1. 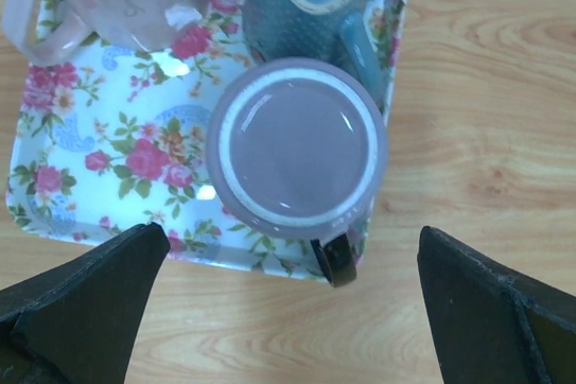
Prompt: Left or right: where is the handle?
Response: left

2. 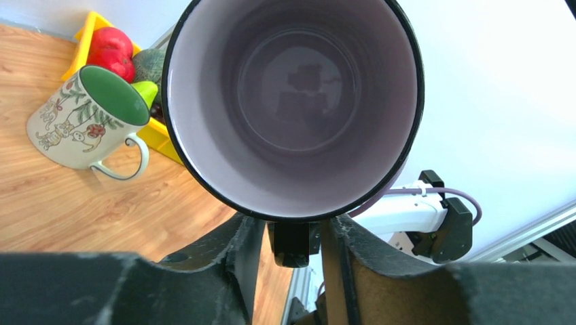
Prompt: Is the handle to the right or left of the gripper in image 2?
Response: left

